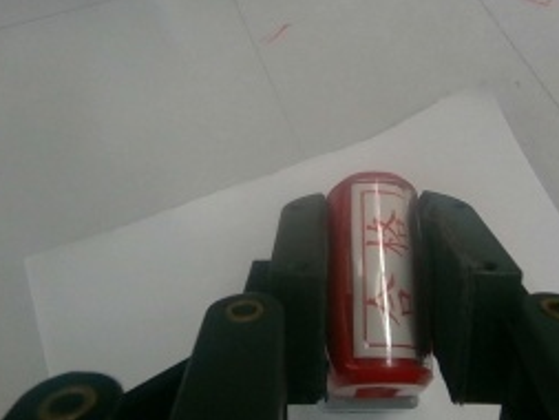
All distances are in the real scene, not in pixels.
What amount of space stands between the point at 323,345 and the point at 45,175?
0.12 metres

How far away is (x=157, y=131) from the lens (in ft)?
0.55

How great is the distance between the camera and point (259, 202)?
0.15 m

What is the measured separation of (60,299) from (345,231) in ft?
0.30

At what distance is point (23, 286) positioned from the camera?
0.15 meters

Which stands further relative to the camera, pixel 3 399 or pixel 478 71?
pixel 478 71

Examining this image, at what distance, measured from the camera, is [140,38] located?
185 mm

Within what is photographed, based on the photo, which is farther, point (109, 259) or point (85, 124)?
point (85, 124)

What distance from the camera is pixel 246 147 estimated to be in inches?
6.36

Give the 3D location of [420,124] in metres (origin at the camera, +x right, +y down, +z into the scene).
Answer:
(0.048, -0.029, 0.157)

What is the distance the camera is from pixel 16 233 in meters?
0.15

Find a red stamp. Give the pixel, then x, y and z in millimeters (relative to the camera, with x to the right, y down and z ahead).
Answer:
(381, 275), at (20, 12, 91)

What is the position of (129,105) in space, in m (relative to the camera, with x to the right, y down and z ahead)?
(-0.051, -0.036, 0.172)

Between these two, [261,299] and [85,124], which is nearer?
[261,299]

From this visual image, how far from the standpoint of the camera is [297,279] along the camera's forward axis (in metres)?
0.08

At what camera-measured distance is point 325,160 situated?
0.15 meters

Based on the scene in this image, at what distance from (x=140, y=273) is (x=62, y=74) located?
0.276ft

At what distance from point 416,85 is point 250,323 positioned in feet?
0.42
